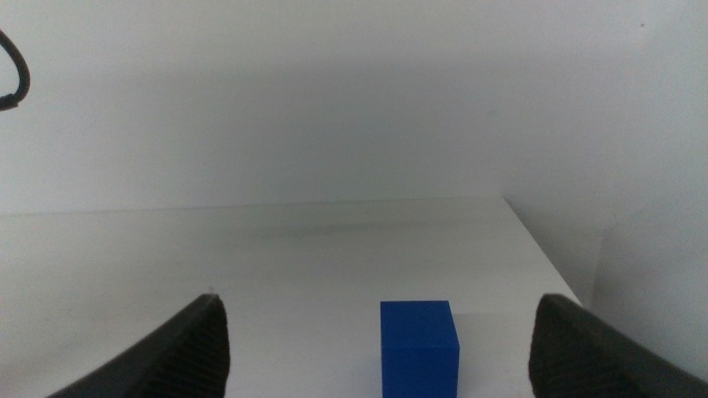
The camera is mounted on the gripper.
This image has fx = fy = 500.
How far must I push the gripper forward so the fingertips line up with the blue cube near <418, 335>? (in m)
0.176 metres
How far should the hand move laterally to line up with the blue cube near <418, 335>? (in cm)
Right 3.7 centimetres
